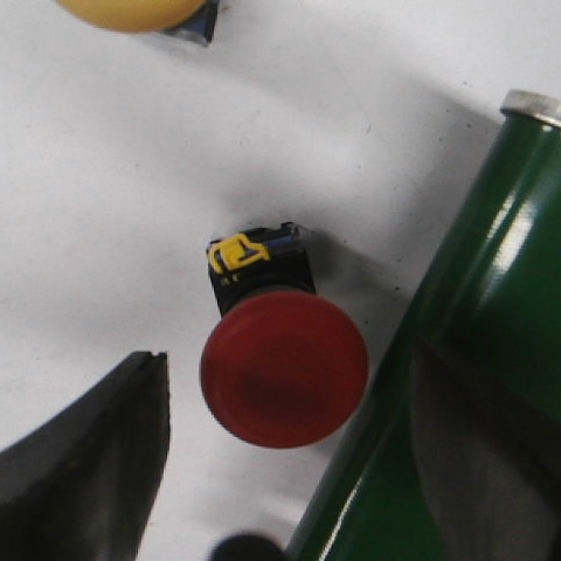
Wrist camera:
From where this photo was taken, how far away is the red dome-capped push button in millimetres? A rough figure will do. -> 128
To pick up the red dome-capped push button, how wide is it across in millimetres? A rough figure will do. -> 38
